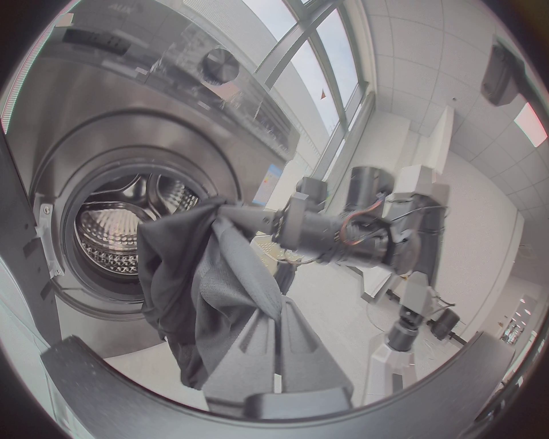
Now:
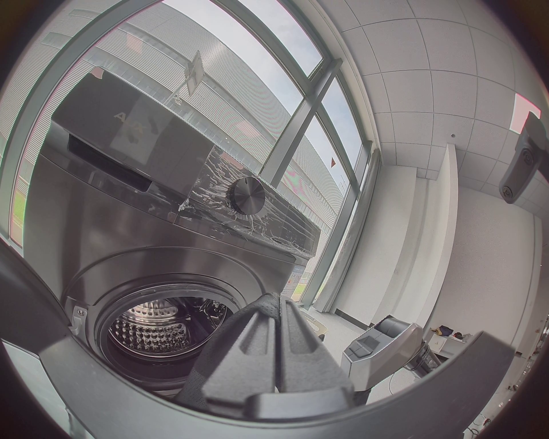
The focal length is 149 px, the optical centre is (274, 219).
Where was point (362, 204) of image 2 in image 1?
[349, 145]
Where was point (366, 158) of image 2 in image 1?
[360, 99]
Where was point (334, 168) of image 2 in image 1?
[324, 101]
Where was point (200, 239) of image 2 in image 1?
[170, 104]
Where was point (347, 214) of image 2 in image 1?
[333, 152]
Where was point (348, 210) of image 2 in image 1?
[334, 148]
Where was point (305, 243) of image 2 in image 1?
[283, 140]
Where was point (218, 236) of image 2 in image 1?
[188, 102]
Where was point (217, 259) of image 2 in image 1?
[187, 133]
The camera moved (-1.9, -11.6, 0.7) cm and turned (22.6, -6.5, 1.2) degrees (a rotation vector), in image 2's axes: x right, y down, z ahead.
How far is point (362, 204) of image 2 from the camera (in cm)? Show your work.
Same point in image 1: (349, 145)
Lens distortion: too large to triangulate
Depth by eye ≈ 213.9 cm
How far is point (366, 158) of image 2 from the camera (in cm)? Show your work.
Same point in image 1: (360, 99)
Lens distortion: too large to triangulate
Depth by eye ≈ 209.6 cm
